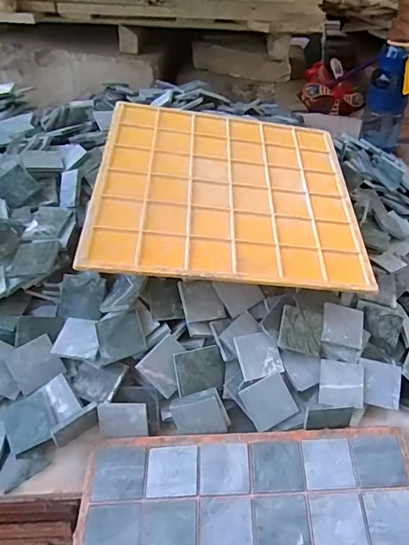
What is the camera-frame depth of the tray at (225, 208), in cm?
57.6
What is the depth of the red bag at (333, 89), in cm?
127.8
